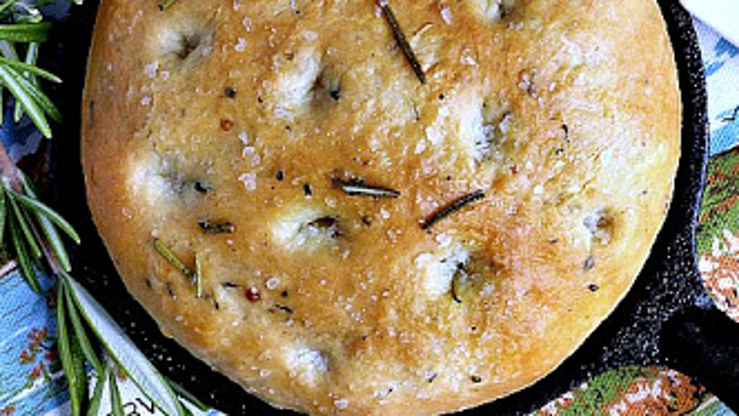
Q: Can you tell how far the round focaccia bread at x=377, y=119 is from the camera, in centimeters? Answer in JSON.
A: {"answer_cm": 48.8}
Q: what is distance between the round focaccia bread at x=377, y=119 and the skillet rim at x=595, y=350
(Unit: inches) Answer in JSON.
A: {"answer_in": 3.5}
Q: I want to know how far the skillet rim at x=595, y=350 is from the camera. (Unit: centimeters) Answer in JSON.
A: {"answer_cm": 52.5}
